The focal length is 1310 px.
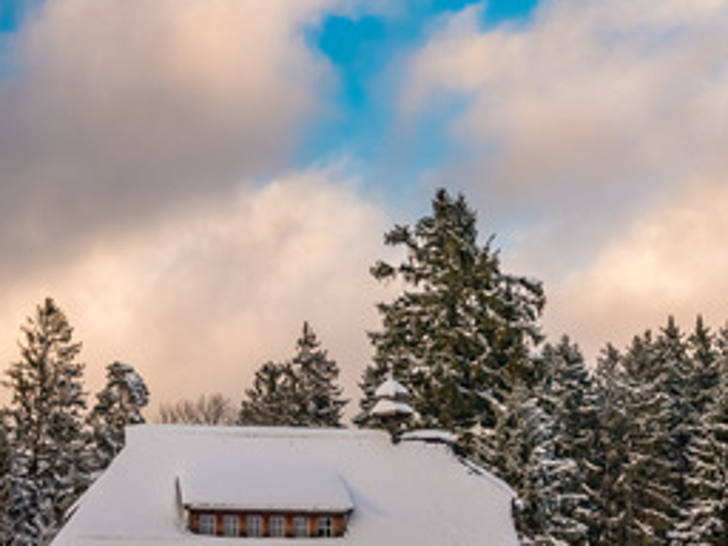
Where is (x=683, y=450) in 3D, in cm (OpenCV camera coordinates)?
(1855, 1036, 7712)

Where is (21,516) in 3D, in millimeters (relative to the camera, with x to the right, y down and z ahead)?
(-16496, 11685, 61630)

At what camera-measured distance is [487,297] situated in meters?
70.2

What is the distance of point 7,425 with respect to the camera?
6601cm

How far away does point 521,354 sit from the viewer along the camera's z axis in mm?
69079

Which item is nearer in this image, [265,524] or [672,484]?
[265,524]

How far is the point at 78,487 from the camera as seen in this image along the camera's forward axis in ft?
208

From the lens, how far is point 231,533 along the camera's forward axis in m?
47.4

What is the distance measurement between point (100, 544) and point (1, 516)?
16.6 meters

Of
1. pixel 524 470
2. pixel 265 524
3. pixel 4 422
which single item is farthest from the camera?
pixel 4 422

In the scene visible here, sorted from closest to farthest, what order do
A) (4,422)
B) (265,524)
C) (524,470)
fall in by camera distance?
(265,524), (524,470), (4,422)

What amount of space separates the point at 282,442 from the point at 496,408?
12.3 meters

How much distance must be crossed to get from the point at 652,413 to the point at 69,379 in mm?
32331

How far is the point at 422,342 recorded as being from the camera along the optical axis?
7008 cm

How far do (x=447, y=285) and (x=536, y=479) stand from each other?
16.9 metres

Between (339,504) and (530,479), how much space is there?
11.3 meters

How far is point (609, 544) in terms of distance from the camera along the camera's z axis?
71.1m

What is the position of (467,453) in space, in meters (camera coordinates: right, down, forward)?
(4.99, 8.75, 63.53)

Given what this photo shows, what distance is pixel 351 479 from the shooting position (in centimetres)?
5222

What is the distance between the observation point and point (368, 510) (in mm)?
50128

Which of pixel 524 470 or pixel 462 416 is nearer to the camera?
pixel 524 470

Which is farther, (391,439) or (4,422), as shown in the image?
(4,422)

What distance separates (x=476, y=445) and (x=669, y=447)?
19715 millimetres
